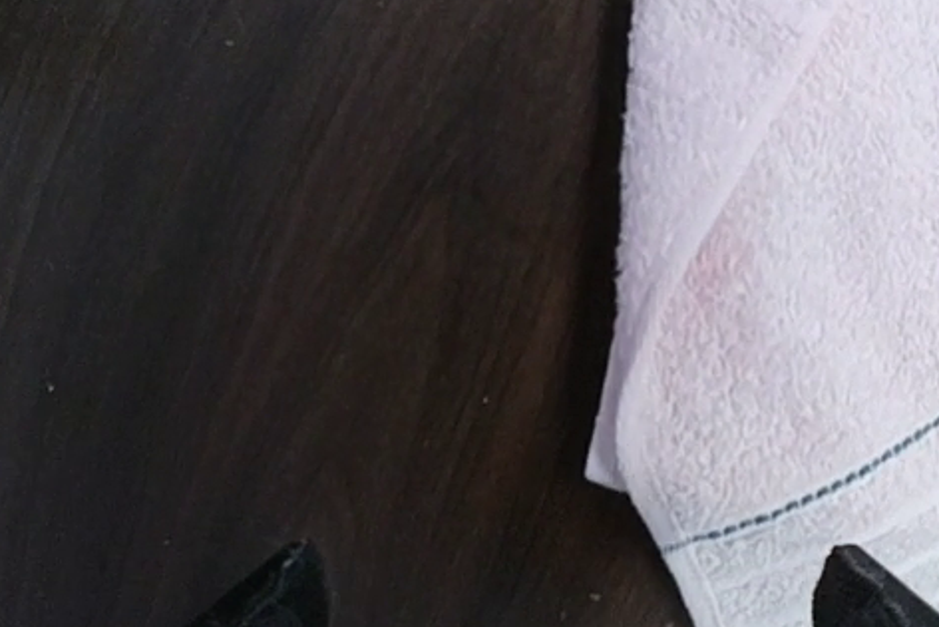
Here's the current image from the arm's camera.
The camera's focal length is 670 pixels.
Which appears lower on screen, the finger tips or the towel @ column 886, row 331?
The finger tips

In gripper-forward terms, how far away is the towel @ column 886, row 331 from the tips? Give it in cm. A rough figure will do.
About 6 centimetres

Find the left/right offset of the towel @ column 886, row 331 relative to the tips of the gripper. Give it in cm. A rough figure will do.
Right by 7 centimetres

